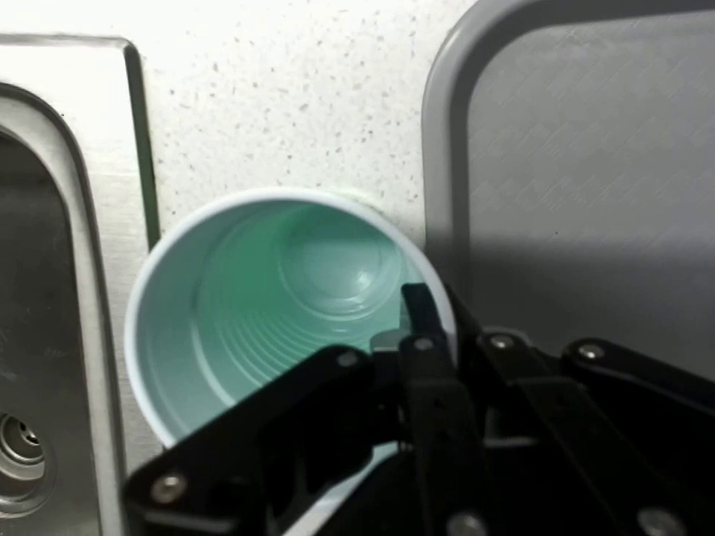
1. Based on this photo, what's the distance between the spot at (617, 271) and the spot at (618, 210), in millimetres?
My estimate is 28 millimetres.
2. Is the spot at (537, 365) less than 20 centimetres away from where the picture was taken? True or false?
true
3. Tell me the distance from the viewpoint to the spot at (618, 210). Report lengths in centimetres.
Its depth is about 24 centimetres.
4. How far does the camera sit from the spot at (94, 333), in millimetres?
Depth: 282 millimetres.
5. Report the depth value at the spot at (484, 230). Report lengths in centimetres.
Approximately 25 centimetres.
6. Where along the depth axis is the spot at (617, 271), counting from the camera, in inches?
Depth: 10 inches.
